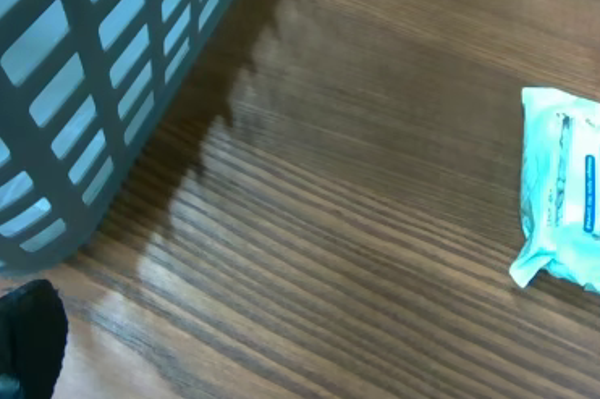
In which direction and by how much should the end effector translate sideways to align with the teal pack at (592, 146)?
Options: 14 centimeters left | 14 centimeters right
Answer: 14 centimeters right
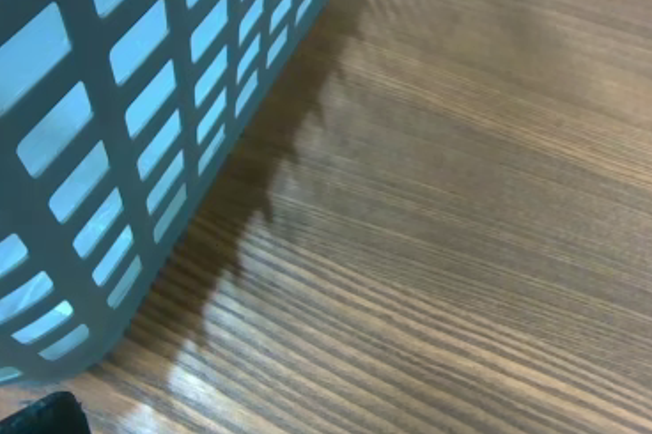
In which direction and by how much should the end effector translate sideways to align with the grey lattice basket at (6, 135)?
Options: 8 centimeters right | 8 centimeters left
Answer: 8 centimeters left
